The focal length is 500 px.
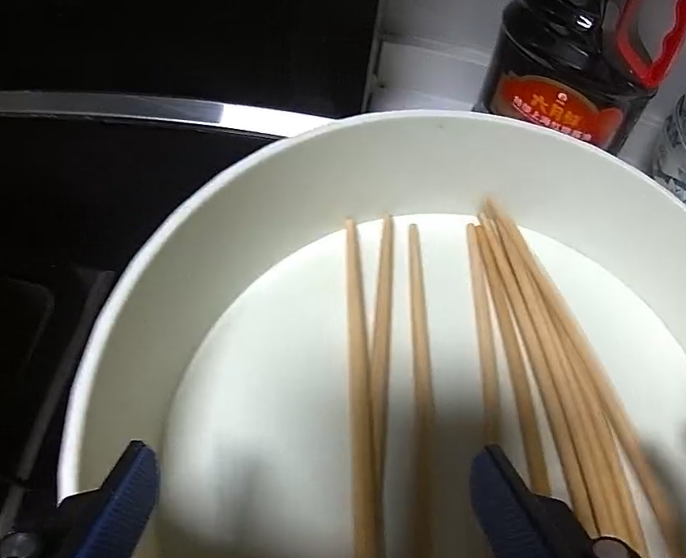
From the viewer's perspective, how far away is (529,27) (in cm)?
22.9

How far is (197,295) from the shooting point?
0.18m

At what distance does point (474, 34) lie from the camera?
32.5cm

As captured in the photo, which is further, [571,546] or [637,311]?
[637,311]

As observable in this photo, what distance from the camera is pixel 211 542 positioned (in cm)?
14.9

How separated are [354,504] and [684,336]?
0.19 metres

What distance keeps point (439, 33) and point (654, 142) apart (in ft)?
0.58

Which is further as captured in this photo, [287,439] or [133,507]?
[287,439]

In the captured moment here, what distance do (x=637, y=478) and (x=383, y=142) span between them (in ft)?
0.60

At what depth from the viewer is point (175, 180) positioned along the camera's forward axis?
28.3cm

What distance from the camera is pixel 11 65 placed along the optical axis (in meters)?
0.30

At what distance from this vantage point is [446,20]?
32.2cm

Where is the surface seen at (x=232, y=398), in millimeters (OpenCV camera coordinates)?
(-42, 45, 181)

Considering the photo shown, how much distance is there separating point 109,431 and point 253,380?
6.6 cm

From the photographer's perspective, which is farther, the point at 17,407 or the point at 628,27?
the point at 628,27

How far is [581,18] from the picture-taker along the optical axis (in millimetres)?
207

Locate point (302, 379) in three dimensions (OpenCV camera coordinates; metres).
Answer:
(-0.015, 0.039, 0.189)
